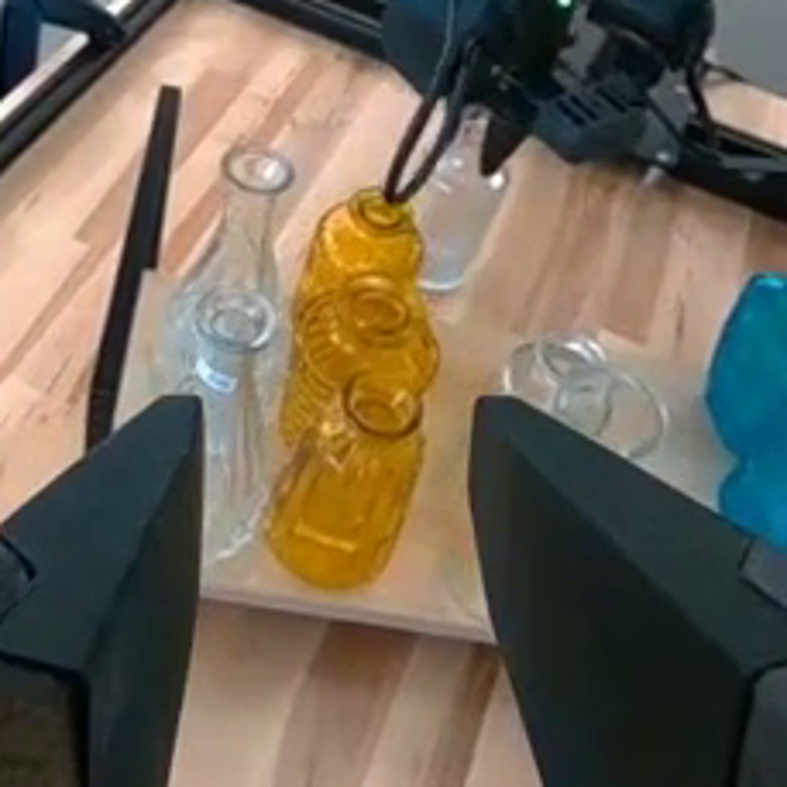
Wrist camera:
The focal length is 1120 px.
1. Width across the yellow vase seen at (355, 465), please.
5.7 cm
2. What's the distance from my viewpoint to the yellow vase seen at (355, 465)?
49.0 cm
